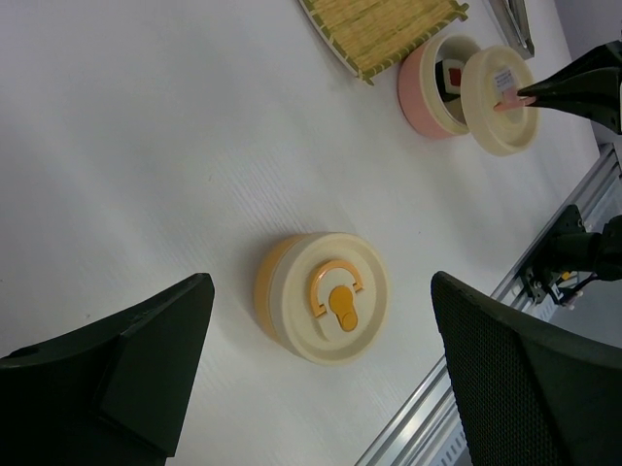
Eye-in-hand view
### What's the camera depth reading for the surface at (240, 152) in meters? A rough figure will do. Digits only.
0.35

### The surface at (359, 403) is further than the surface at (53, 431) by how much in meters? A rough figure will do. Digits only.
0.35

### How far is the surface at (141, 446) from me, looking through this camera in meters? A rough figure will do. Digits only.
0.09

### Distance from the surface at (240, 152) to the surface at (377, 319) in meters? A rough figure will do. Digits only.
0.20

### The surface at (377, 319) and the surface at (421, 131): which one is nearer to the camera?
surface at (377, 319)

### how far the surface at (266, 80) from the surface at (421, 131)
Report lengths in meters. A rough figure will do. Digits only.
0.20

